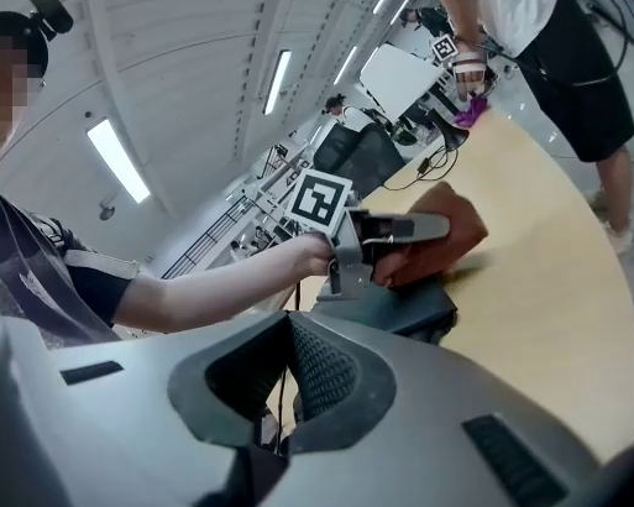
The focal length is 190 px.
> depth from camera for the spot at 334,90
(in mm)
4159
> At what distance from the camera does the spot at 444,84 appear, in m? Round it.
1.92
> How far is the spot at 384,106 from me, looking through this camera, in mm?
475
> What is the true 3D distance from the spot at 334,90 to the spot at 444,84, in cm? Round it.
340
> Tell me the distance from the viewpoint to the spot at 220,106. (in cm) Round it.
204
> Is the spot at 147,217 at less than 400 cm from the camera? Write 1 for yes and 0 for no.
1
